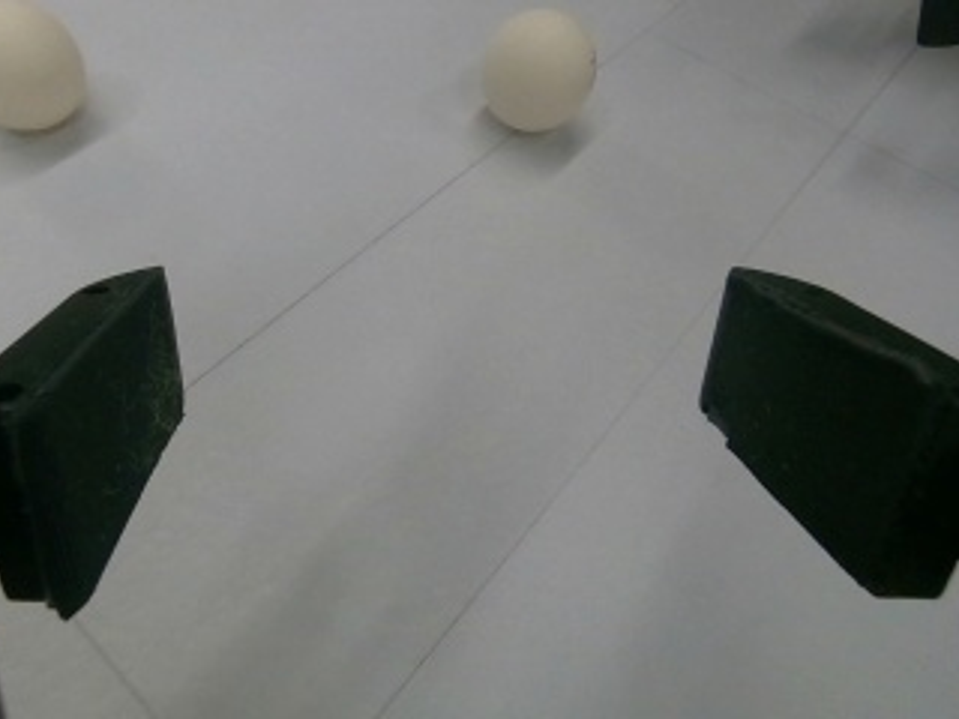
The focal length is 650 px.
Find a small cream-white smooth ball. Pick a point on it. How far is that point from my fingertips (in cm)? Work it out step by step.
Where the fingertips would meet: pixel (429, 331), depth ≈ 10.8 cm
Small cream-white smooth ball: pixel (540, 55), depth ≈ 21.2 cm
Forward = object depth - fingertip depth = 21.2 - 10.8 = 10.4 cm
Right of the fingertips ≈ 4.1 cm
Down from the fingertips ≈ -9.5 cm
Straight-line distance = √(forward² + right² + down²) = √(10.4² + 4.1² + (-9.5)²) = 14.7 cm
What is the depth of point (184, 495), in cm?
16.0
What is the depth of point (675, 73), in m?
0.272
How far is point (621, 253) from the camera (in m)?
0.216
